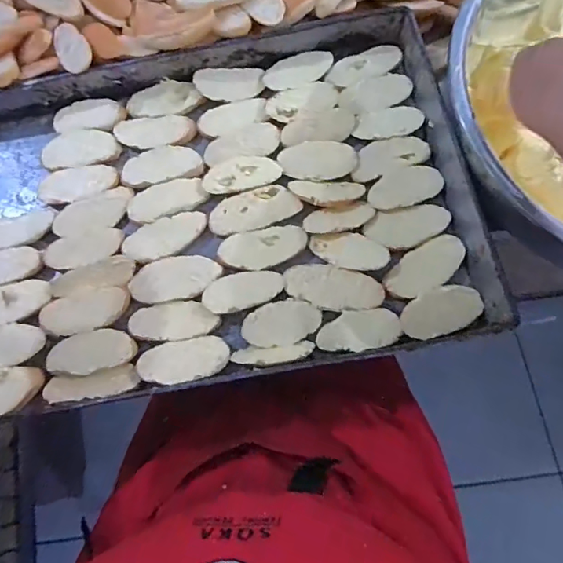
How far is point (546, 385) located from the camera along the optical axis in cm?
108.8

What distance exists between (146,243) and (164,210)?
4.1cm

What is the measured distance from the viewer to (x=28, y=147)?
1.855 feet

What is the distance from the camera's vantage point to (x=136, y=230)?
0.524 metres

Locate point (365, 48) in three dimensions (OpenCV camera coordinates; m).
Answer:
(0.102, -0.286, 0.550)

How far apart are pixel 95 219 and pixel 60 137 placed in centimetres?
11.8

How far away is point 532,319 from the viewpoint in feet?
3.617

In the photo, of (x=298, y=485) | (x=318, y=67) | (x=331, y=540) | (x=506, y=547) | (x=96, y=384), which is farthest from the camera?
(x=506, y=547)

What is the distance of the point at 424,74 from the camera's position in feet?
1.660

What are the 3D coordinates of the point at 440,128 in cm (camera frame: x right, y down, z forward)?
(17.1, -16.9, 50.6)

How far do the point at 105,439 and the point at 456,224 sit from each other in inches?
29.54

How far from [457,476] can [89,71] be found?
3.671ft

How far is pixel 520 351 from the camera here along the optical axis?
1125 mm

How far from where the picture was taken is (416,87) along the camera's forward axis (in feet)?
1.733

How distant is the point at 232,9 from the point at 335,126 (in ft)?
0.586

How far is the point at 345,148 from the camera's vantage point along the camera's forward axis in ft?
1.739

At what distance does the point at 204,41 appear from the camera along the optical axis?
1.659 ft

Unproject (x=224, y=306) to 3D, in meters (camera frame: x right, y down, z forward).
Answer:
(-0.059, 0.021, 0.501)

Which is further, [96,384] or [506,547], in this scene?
[506,547]

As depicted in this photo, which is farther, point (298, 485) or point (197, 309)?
point (197, 309)

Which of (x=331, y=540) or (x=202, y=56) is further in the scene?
(x=202, y=56)

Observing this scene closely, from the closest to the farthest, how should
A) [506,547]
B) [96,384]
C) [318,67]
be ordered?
[96,384] < [318,67] < [506,547]

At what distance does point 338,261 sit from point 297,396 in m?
0.149
